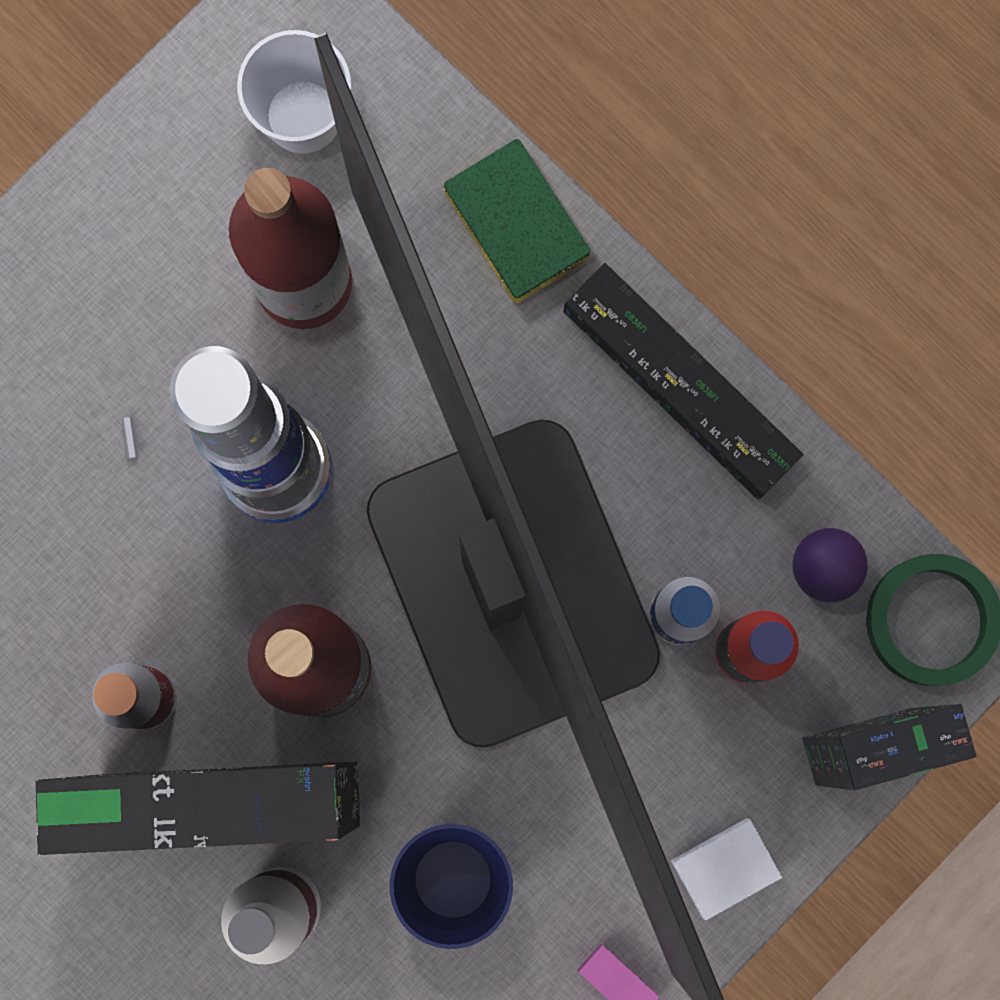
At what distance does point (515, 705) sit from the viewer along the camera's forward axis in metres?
1.769

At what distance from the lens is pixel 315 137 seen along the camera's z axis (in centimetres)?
174.0

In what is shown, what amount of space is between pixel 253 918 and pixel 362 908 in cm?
23.9

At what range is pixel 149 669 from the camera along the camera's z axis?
170.2 centimetres

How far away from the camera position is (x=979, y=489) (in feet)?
8.956

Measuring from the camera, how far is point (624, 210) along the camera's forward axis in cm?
276.2

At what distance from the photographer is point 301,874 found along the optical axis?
1751 mm

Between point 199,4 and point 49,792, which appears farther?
point 199,4

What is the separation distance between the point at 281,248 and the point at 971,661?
24.07 inches

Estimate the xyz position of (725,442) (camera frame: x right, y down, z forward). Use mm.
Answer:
(171, -44, 1763)

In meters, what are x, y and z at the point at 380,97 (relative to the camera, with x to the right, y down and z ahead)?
(-0.094, -0.317, 1.828)

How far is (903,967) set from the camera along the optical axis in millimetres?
2415

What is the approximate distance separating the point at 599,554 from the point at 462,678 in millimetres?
142

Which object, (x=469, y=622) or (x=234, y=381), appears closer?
(x=234, y=381)

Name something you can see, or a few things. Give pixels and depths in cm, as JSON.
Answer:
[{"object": "bottle", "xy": [684, 611], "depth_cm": 167.6}, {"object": "box", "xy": [197, 808], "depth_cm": 151.2}]

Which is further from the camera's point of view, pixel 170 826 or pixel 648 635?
pixel 648 635

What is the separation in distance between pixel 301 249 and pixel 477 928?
512mm

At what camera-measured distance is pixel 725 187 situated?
2765 mm
